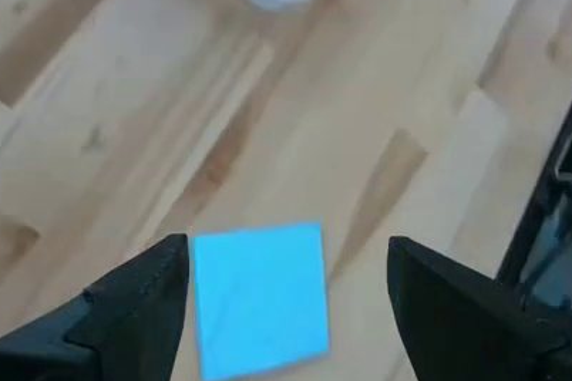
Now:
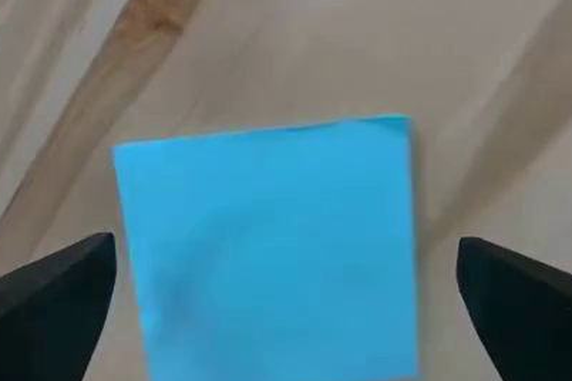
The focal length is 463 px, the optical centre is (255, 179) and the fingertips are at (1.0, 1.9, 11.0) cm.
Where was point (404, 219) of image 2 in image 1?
[320, 274]
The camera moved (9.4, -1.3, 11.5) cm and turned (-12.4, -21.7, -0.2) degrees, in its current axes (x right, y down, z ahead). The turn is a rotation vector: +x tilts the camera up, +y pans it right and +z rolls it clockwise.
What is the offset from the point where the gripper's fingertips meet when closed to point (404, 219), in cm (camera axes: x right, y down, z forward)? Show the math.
Same point in image 1: (320, 274)
Lens distortion: small
Corrected for the turn = (320, 274) rotated by (12.4, 21.7, 0.2) degrees = (515, 178)
Shift in x = 515 − 404 = 111 px
Pixels from centre = 515 − 255 = 260 px
Depth = (focal length × move right − pixels from centre × move ahead) ÷ shift = (463 × 9.4 − 260 × 11.5) ÷ 111 = (4352.2 − 2990) ÷ 111 = 1362.2 ÷ 111 = 12.3 cm
Right of the camera = (x − centre x) × depth ÷ focal length = (404 − 255) × 12.3 ÷ 463 = 4.0 cm
Down from the camera = (y − centre y) × depth ÷ focal length = (219 − 179) × 12.3 ÷ 463 = 1.1 cm
From the fingertips = (right, down, depth) − fingertips = (4.0, 1.1, 12.3) − (1.0, 1.9, 11.0) = (3.0, -0.8, 1.3) cm
Between the fingers? no
